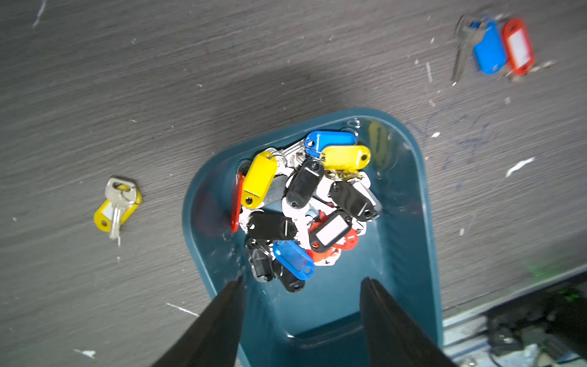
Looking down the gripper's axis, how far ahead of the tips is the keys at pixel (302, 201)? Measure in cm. Approximately 9.2 centimetres.
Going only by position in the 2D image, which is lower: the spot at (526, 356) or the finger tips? The spot at (526, 356).
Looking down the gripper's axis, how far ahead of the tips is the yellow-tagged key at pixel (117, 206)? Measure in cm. Approximately 8.8 centimetres.
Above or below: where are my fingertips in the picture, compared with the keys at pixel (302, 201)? Below.
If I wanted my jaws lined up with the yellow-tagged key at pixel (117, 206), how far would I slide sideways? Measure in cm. 15.9 centimetres left.
